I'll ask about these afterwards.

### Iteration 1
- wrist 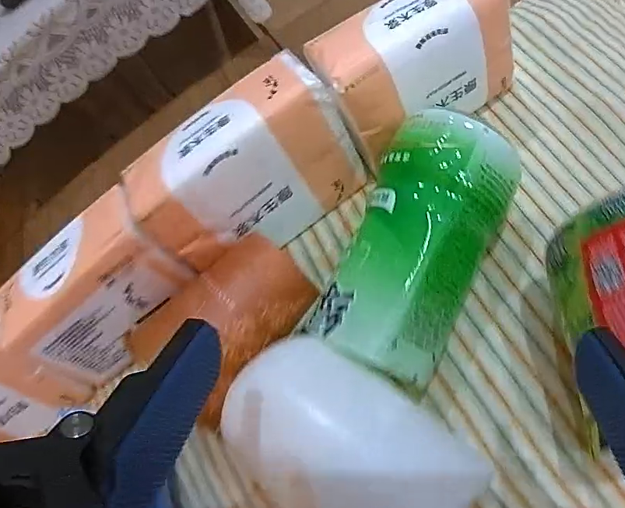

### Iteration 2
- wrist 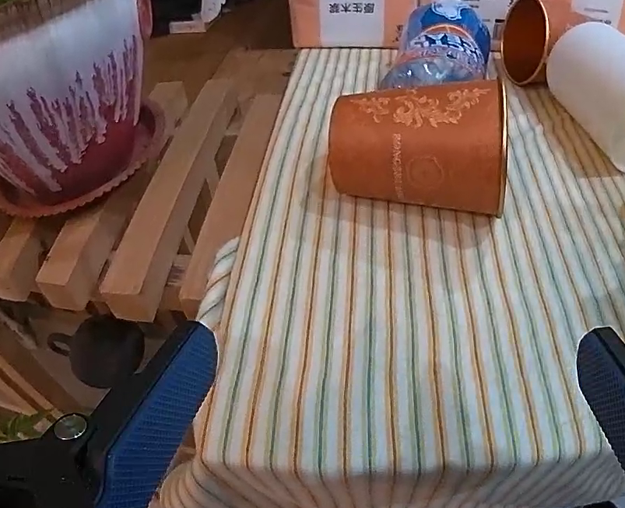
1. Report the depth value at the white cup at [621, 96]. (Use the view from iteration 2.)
0.218 m
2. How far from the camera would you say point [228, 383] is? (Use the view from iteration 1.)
0.198 m
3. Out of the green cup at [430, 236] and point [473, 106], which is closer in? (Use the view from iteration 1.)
The green cup at [430, 236]
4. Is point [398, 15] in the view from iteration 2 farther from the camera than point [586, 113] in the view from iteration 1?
Yes
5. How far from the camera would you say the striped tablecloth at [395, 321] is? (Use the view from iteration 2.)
0.203 m
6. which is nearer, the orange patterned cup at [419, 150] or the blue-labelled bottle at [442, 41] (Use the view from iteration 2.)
The orange patterned cup
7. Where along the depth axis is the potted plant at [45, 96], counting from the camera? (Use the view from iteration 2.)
0.223 m
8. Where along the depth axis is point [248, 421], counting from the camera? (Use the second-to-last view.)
0.173 m
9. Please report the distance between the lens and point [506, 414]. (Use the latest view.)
0.168 m
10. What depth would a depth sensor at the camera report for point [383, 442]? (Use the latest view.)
0.167 m
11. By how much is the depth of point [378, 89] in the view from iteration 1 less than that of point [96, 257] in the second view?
0.060 m
